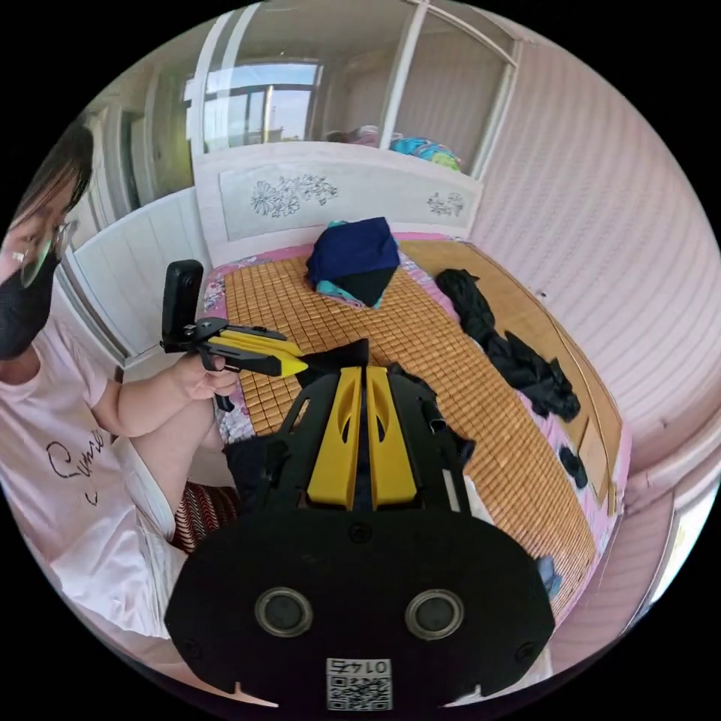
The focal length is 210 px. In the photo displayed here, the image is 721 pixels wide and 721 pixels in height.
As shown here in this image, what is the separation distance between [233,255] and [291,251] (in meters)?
0.316

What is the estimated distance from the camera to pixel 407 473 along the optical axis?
0.064 metres

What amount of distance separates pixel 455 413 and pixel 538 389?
0.455 metres

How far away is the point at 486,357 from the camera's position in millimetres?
812

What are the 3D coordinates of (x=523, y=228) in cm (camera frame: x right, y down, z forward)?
(132.2, -110.7, 112.6)

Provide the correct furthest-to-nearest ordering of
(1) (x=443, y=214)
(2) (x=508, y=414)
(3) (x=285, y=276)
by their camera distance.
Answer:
(1) (x=443, y=214) > (3) (x=285, y=276) > (2) (x=508, y=414)

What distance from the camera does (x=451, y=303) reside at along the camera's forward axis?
3.200 feet

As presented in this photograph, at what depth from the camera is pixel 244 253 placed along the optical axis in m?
0.929

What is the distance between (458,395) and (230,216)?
1270 mm

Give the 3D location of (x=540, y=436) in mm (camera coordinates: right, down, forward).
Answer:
(741, 274, 633)

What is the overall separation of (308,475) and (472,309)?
1109mm

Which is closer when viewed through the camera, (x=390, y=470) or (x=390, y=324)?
(x=390, y=470)

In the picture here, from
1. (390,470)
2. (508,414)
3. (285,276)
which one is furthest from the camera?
(285,276)

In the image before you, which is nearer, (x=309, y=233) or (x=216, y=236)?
(x=216, y=236)

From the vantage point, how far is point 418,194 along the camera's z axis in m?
1.118

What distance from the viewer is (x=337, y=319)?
780 mm

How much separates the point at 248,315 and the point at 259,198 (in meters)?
0.618

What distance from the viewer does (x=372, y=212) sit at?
1.097 meters

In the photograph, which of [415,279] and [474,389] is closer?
[474,389]

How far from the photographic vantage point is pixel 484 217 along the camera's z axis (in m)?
1.366

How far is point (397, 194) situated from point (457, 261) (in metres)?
0.624

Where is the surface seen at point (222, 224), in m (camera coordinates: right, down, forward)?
(-0.654, -0.699, 0.761)

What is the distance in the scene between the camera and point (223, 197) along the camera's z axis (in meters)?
0.663
